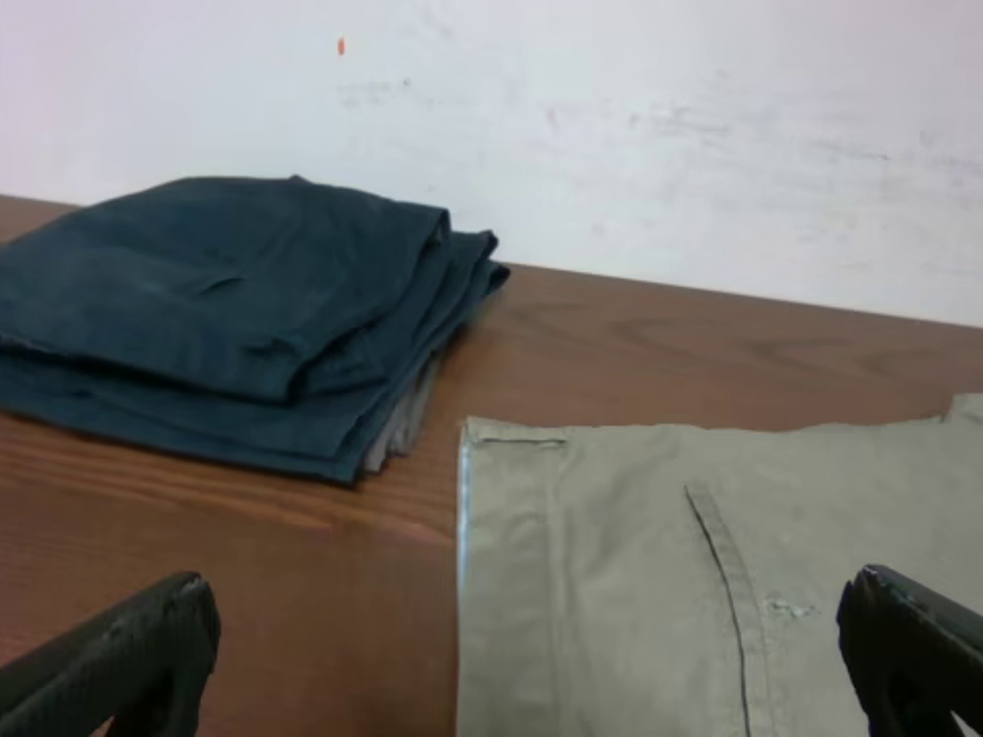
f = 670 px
If you kept only the pixel columns with index above width / 2, would the part of the navy garment at pixel (295,422) still be visible?

no

If you ran np.flipud on the photo, which side would the navy garment at pixel (295,422) appear on, right or left?

left

